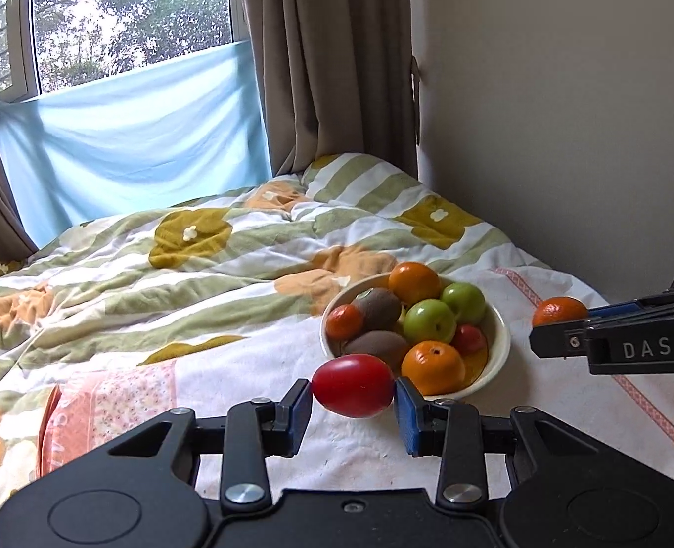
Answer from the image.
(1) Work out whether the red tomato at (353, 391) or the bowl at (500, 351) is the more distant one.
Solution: Comparing the red tomato at (353, 391) with the bowl at (500, 351), the object at greater depth is the bowl.
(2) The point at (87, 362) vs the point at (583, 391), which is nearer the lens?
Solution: Of the point at (87, 362) and the point at (583, 391), the one in front from the camera's view is the point at (583, 391).
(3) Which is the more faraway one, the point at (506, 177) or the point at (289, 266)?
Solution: Looking at the point at (506, 177) and the point at (289, 266), the one further back is the point at (506, 177).
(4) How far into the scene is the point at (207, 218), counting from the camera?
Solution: Relative to the camera, the point at (207, 218) sits at a depth of 99.8 centimetres.
